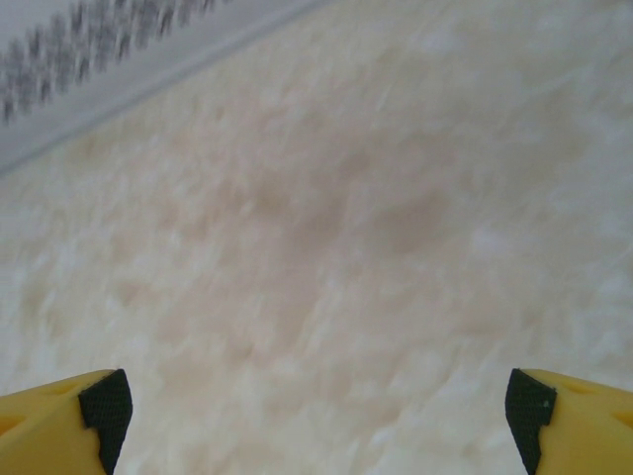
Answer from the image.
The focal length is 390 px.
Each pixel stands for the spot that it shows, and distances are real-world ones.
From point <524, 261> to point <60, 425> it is 0.268 meters.
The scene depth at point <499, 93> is 0.315 meters.
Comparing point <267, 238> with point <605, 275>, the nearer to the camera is point <605, 275>.
